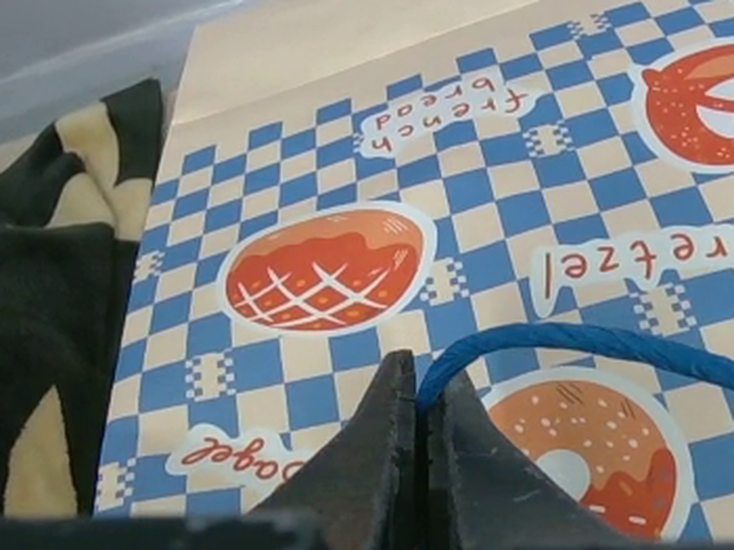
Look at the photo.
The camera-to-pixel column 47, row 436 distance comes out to 38.1 centimeters.
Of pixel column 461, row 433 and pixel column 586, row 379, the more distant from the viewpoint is pixel column 586, row 379.
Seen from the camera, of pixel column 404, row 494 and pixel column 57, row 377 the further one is pixel column 57, row 377.
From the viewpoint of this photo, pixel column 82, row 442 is 39.7 centimeters away.
